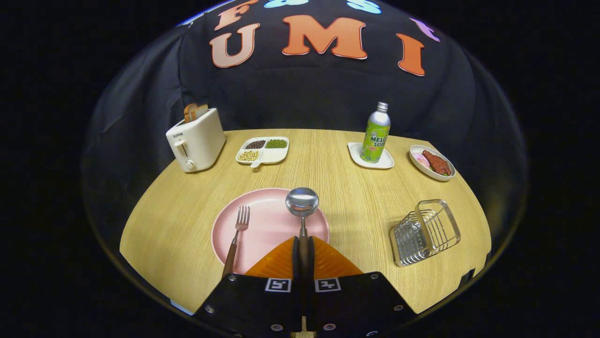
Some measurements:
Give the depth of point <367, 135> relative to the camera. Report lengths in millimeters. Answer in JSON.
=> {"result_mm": 382}
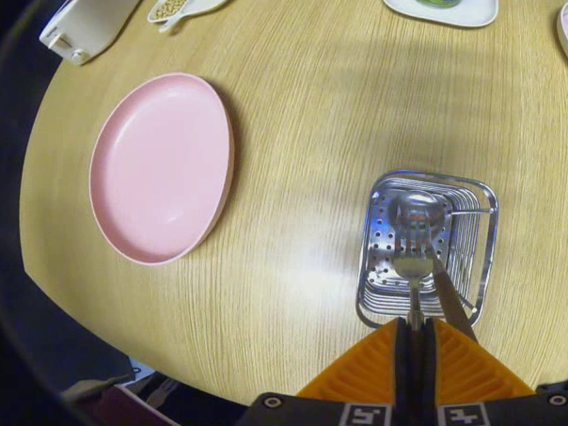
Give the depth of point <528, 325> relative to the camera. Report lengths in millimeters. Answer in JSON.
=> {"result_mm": 213}
